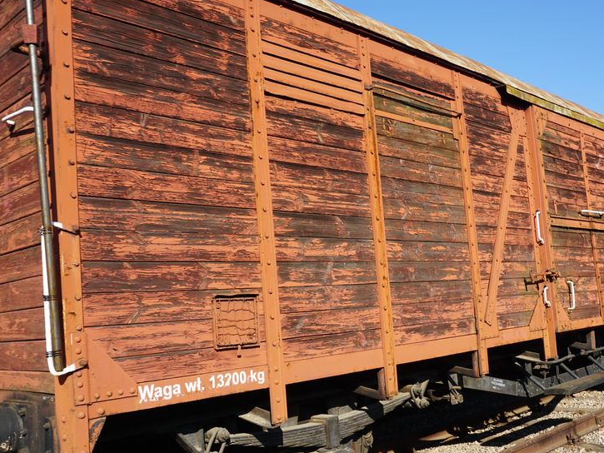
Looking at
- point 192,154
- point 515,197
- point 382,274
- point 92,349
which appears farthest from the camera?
point 515,197

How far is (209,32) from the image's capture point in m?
4.24

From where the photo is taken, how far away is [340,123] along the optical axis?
5021mm

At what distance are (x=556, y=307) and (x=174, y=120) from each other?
4.98m

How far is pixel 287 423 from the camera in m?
4.38

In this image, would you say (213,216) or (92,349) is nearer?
(92,349)

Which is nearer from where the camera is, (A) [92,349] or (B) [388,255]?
(A) [92,349]

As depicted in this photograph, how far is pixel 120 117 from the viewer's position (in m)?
3.68

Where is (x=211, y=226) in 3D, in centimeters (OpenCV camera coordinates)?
(-56, 0, 397)

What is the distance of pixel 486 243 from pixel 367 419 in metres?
2.39

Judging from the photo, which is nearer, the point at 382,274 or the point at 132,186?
the point at 132,186

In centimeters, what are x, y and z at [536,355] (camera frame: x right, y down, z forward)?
(265, 147, 694)

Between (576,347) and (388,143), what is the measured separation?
4.26 meters

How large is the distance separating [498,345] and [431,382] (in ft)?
2.90

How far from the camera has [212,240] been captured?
3956mm

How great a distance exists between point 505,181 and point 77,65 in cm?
461

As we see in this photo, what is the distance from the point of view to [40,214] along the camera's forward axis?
353 cm

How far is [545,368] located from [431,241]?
2.83 metres

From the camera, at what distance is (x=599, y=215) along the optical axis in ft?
26.7

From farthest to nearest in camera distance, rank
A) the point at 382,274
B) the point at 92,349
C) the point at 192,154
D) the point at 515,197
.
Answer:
the point at 515,197 > the point at 382,274 > the point at 192,154 > the point at 92,349

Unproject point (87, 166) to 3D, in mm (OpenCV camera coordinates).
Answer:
(-1146, -323, 3502)

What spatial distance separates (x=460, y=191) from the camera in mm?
6038

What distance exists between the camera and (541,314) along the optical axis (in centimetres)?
681
